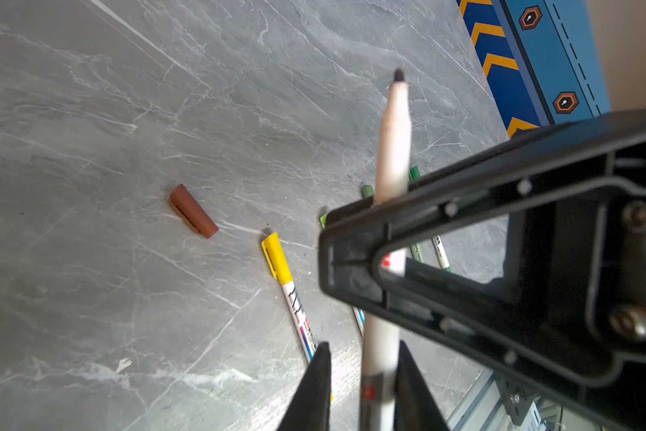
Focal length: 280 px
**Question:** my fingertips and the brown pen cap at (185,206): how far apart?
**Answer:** 17.7 cm

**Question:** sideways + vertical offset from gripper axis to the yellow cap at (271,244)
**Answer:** 7.5 cm left, then 5.2 cm down

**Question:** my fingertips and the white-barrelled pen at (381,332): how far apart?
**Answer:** 2.4 cm

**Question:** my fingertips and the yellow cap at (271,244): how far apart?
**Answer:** 16.2 cm

